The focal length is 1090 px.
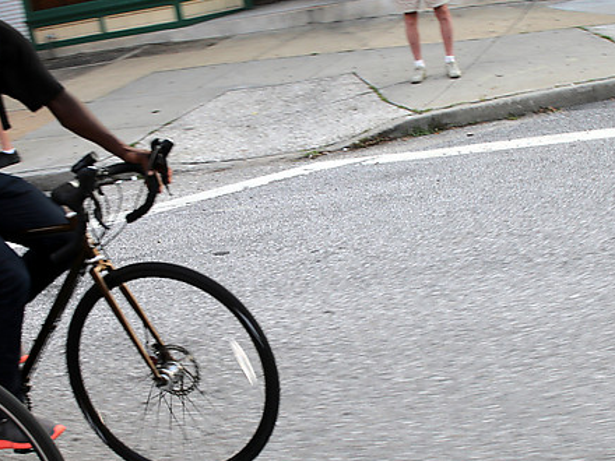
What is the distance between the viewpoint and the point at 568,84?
9.64 metres

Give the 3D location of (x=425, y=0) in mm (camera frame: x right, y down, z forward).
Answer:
(1155, -2250, 10735)

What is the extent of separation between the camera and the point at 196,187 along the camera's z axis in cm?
848

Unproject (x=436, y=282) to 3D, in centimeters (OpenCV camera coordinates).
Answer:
(64, 26, 542)

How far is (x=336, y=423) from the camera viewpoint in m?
4.00

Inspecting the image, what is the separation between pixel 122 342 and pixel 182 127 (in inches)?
264

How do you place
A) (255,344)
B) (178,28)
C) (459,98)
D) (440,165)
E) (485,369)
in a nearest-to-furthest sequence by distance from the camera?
(255,344), (485,369), (440,165), (459,98), (178,28)

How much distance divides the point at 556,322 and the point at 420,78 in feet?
20.1

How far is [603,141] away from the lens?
7848mm

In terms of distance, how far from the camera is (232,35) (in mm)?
15716

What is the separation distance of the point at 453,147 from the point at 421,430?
4.88 meters

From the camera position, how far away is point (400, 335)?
4783 mm

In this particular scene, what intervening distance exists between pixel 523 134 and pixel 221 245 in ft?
10.0

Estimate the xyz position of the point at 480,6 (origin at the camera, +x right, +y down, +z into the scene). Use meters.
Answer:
(2.33, -3.02, 14.80)

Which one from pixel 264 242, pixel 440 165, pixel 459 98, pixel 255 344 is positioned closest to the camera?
pixel 255 344

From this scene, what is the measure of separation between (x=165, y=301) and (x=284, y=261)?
2534mm

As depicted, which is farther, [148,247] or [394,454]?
[148,247]

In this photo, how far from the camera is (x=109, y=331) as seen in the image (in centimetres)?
366

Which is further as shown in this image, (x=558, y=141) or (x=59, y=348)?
(x=558, y=141)

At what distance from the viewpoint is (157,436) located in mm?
3750

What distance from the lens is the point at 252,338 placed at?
3.59m

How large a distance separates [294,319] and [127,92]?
7.73 metres

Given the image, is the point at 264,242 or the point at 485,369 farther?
the point at 264,242
